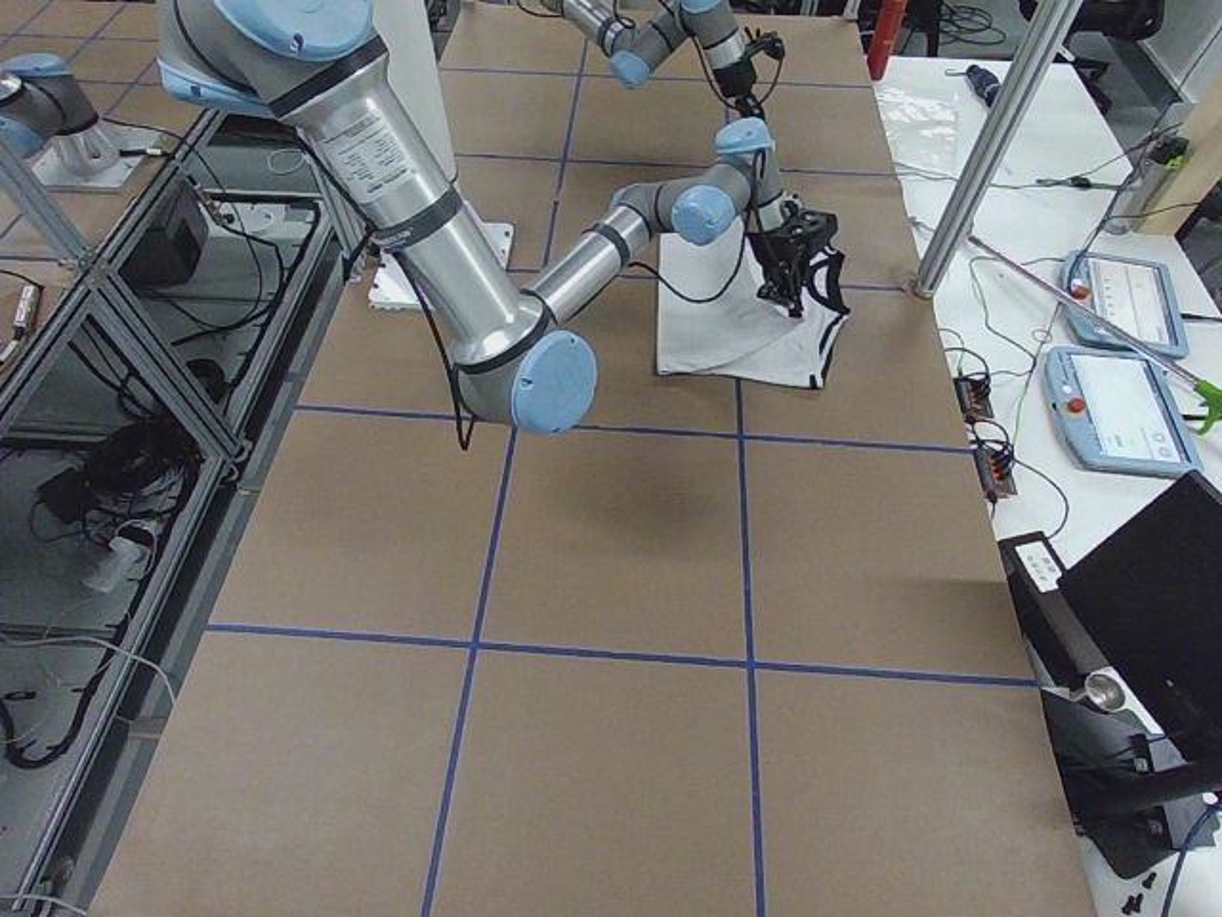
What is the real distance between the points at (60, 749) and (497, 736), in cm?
134.5
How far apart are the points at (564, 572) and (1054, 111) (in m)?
2.046
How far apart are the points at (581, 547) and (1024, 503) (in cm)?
82.0
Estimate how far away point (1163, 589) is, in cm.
84.7
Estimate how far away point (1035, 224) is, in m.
1.751
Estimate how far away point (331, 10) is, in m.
0.549
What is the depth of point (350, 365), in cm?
132.8
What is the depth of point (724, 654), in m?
1.016
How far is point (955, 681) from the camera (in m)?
0.995
